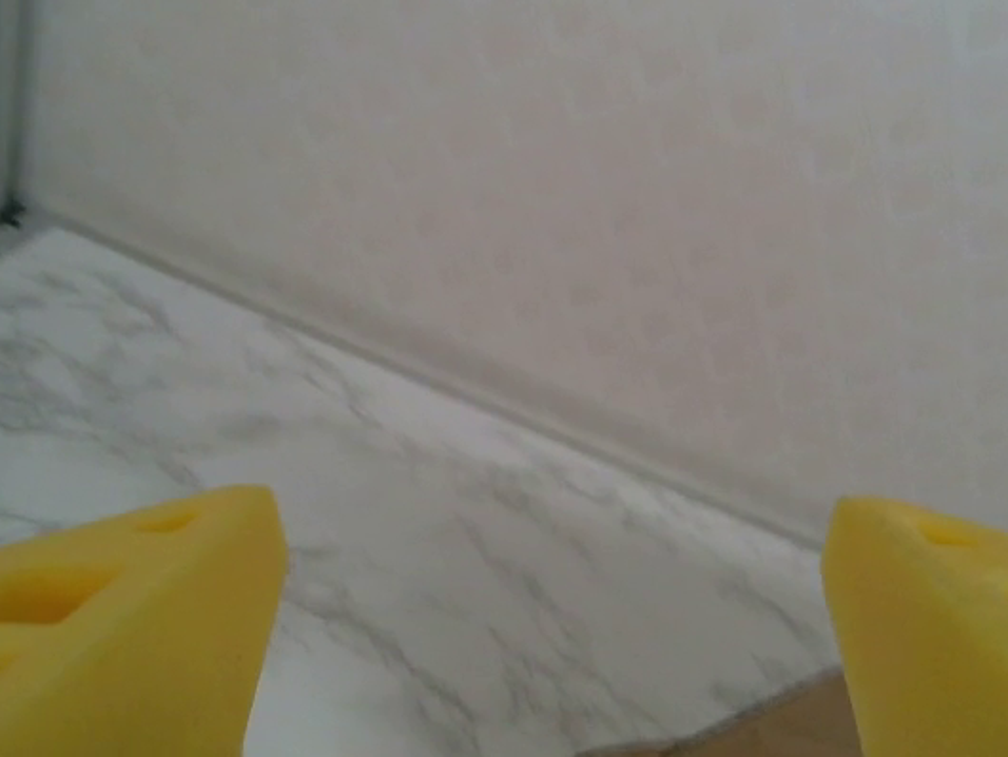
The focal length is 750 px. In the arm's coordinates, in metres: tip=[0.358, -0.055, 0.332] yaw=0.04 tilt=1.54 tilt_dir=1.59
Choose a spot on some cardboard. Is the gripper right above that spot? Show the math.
Cardboard: at (803, 723)
Where the gripper would land: below the picture
Gap right in the picture: about 0.101 m
Gap up in the picture: about 0.035 m
Picture right, in the arm's axes = (cos(yaw), sin(yaw)) = (cos(0.04), sin(0.04)) = (0.999, 0.040)
Picture up, in the arm's axes = (-sin(yaw), cos(yaw)) = (-0.040, 0.999)
Move = gap right * picture right + gap up * picture up = 0.101 * (0.999, 0.040) + 0.035 * (-0.040, 0.999) = (0.099, 0.039) m
Target = tip + move = (0.358, -0.055) + (0.099, 0.039) = (0.457, -0.016) m
Distance to move = sqrt(0.099^2 + 0.039^2) = 0.106 m
Lined up (within 0.02 m)? 0.106 >= 0.02, so no
